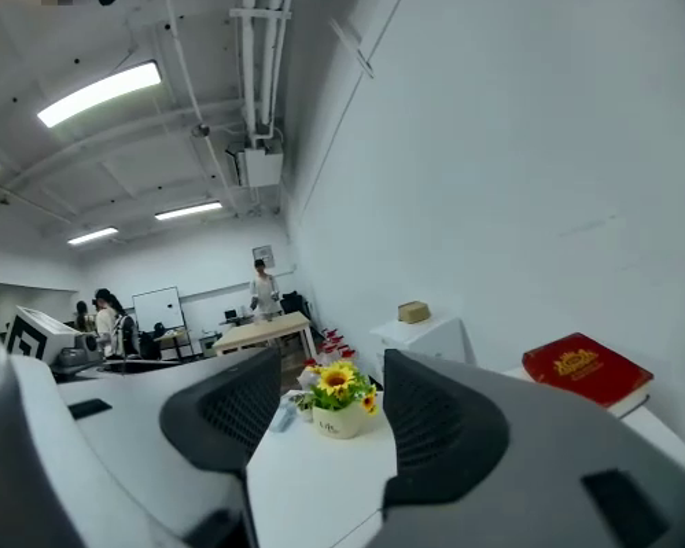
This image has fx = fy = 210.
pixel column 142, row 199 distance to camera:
116.2 in
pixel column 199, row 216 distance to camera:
161.4 in
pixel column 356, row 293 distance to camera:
73.2 in
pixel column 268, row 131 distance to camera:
75.0 in
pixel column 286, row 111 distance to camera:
89.0 in
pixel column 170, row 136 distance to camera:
74.0 in
